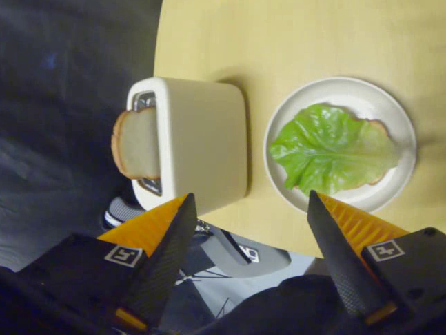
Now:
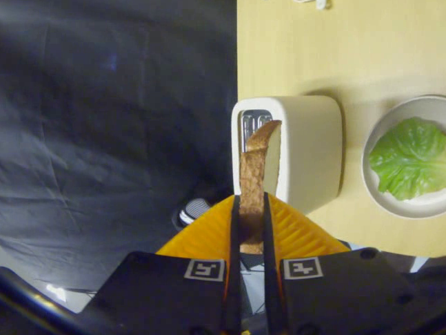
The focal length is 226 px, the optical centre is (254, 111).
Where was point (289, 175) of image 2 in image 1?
[173, 165]
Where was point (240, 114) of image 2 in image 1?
[135, 98]
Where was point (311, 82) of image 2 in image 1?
[218, 71]
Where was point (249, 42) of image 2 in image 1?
[167, 35]
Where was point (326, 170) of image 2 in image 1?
[223, 163]
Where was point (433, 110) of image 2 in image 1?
[343, 94]
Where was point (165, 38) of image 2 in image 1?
[91, 31]
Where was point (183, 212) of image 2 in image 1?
[107, 213]
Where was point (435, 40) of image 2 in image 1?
[349, 22]
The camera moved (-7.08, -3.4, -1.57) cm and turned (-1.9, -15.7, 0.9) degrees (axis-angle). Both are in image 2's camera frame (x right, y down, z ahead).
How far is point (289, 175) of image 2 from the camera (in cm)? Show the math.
Match in image 1: (173, 165)
Lens distortion: too large to triangulate
Depth by eye ≈ 28.0 cm
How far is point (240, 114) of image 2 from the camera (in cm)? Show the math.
Match in image 1: (135, 98)
Lens distortion: too large to triangulate
Depth by eye ≈ 35.5 cm
